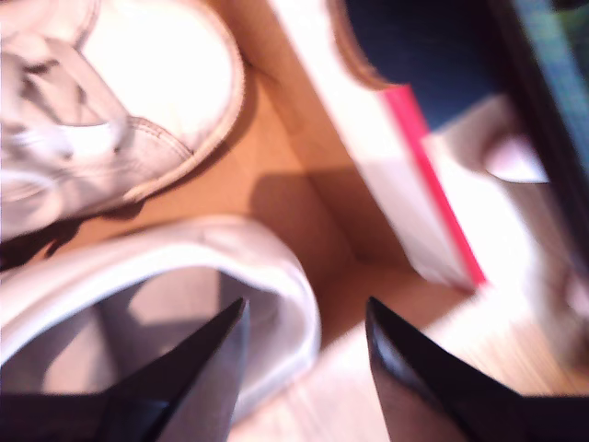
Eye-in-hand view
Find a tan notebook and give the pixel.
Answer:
No tan notebook in view, so I can't say.
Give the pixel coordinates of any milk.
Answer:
I can't tell, because I don't see any milk.
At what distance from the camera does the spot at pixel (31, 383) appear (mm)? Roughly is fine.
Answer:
roughly 160 mm
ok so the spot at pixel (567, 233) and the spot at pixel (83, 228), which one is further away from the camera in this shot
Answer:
the spot at pixel (83, 228)
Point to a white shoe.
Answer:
(176, 277)
